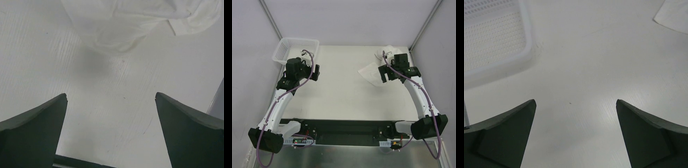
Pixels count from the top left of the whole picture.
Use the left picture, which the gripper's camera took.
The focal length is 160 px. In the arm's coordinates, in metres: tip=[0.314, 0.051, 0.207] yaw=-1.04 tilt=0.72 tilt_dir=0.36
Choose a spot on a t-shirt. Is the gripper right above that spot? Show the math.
T-shirt: at (136, 10)
Where the gripper would land: (99, 68)
Gap right in the image ≈ 0.080 m
Gap up in the image ≈ 0.119 m
Image right, in the arm's axes = (cos(yaw), sin(yaw)) = (cos(-1.04), sin(-1.04)) = (0.506, -0.862)
Image up, in the arm's axes = (-sin(yaw), cos(yaw)) = (0.862, 0.506)
Move = gap right × image right + gap up × image up = 0.080 × (0.506, -0.862) + 0.119 × (0.862, 0.506) = (0.143, -0.009) m
New position = tip + move = (0.314, 0.051) + (0.143, -0.009) = (0.457, 0.042) m
Distance to move = √(0.143² + (-0.009)²) = 0.143 m
Lined up (within 0.02 m)? 0.143 ≥ 0.02, so no
